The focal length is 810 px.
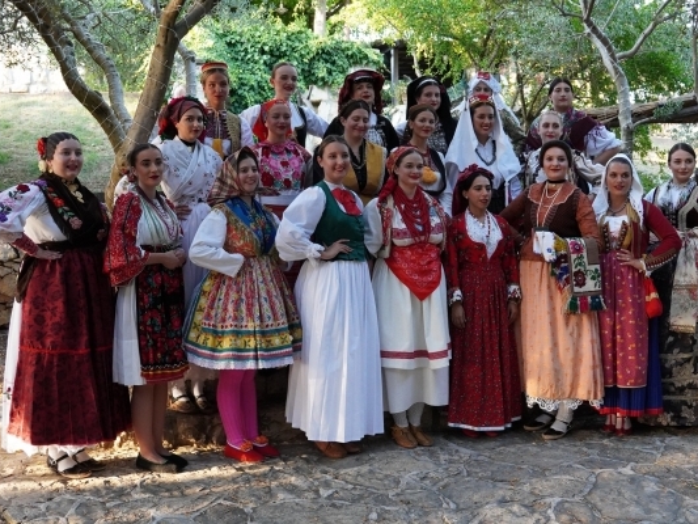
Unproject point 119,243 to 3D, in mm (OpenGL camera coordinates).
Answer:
(-1140, 95, -4041)

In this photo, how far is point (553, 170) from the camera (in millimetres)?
4819

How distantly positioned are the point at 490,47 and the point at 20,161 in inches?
359

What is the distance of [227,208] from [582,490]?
7.72 feet

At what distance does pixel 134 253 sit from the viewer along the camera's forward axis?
13.3 feet

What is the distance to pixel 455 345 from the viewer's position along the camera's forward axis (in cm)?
487

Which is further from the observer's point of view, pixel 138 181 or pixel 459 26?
pixel 459 26

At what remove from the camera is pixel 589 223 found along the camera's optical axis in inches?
187

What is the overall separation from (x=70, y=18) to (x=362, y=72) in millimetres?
2590

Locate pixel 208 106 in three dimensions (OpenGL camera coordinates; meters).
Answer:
(-0.89, 0.98, -5.13)

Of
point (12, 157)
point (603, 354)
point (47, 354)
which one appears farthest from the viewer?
point (12, 157)

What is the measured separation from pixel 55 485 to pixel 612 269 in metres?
3.36

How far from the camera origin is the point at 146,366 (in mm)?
4171

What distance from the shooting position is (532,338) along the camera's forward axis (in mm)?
4811

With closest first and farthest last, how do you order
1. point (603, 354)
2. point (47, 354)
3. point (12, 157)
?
point (47, 354) → point (603, 354) → point (12, 157)

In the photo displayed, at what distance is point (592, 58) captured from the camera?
13.4m

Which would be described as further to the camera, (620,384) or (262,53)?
(262,53)

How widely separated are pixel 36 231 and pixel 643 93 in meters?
13.5

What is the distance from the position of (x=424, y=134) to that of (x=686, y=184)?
173 centimetres

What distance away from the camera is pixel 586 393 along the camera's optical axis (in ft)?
15.5

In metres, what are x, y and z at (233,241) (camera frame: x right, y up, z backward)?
(-0.62, 0.11, -4.35)

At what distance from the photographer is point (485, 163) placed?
535 cm

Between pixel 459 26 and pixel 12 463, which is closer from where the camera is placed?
pixel 12 463
